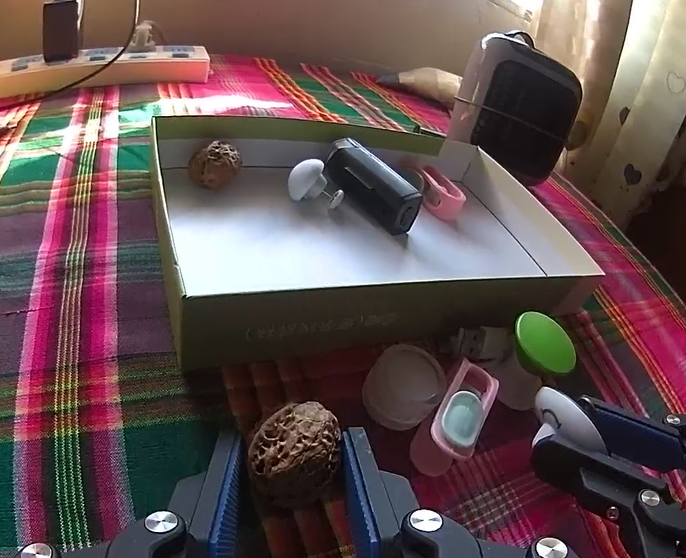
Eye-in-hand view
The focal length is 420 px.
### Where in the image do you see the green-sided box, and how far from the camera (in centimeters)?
column 324, row 328, 14.5 centimeters

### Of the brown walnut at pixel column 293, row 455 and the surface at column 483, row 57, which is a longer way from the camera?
surface at column 483, row 57

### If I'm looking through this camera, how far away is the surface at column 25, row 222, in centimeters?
16.7

